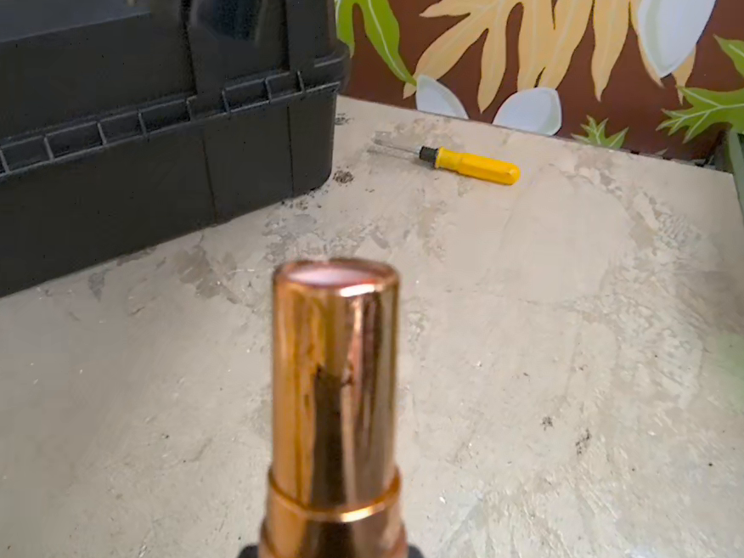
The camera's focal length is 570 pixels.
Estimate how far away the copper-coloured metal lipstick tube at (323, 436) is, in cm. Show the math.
Actual span ~ 1.5 cm
Opposite edges: (273, 436), (394, 436)
Apparent span = 394 - 273 = 121 px
Distance = focal length * actual span / apparent span = 570 * 1.5 / 121 = 7.1 cm
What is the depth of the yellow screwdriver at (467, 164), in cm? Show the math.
Actual span ~ 14.1 cm
Opposite edges: (375, 141), (519, 177)
Apparent span = sqrt((519 - 375)**2 + (177 - 141)**2) = 148 px
Distance = focal length * actual span / apparent span = 570 * 14.1 / 148 = 54.3 cm
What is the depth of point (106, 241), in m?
0.423
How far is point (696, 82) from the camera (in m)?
0.559
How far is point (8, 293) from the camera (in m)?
0.410
